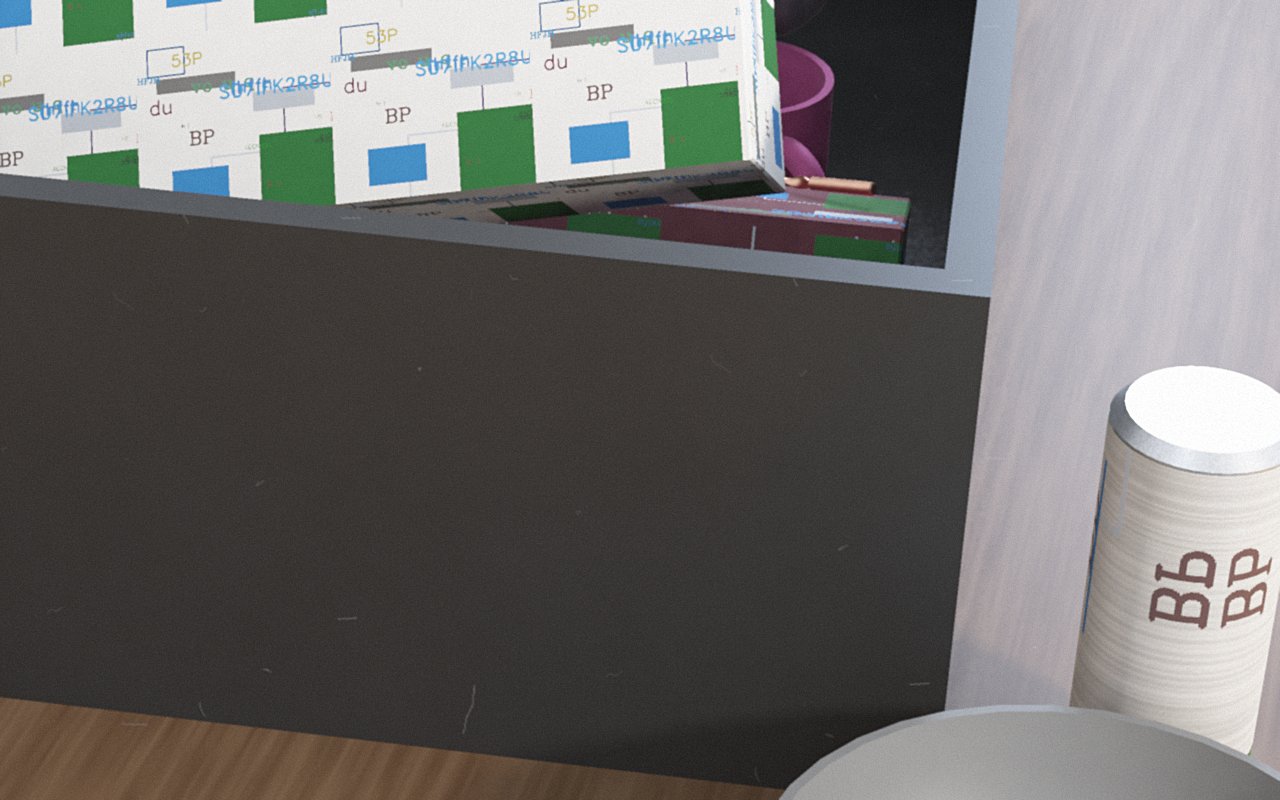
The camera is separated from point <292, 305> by 89 cm.
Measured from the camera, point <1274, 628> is 103 cm away.
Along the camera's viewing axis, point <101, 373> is 91 cm out.
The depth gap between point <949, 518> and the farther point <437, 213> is 14 cm.
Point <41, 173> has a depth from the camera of 104 cm.
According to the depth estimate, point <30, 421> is 92 cm from the camera.
